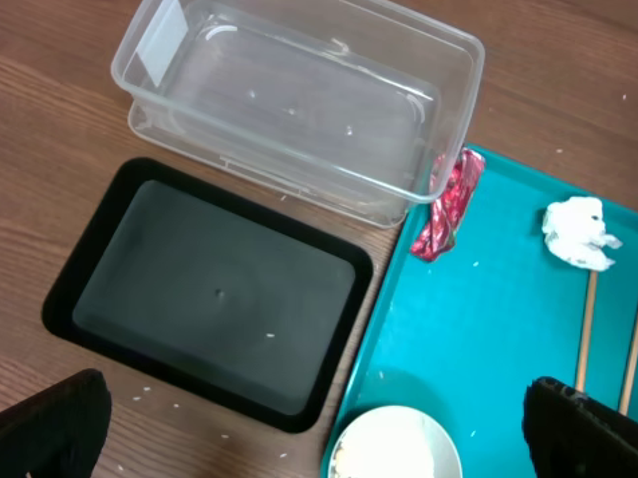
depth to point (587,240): 18.3 inches
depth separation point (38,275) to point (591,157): 4.0 inches
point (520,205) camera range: 19.6 inches
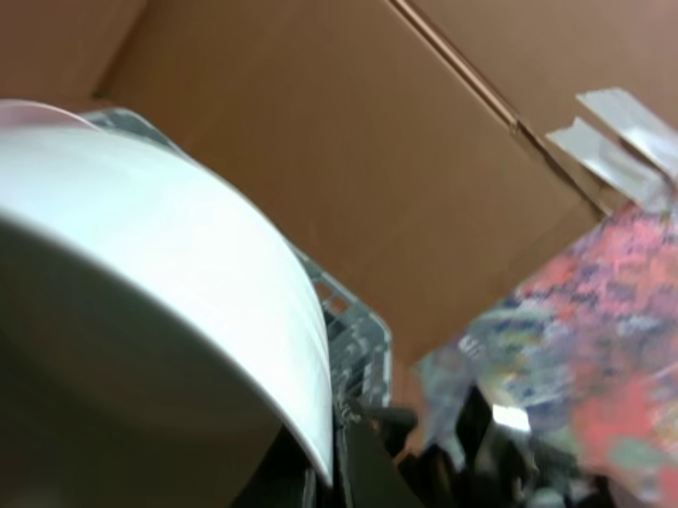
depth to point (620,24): 26.1 inches
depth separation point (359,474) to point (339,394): 22.4 inches
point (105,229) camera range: 2.5 inches
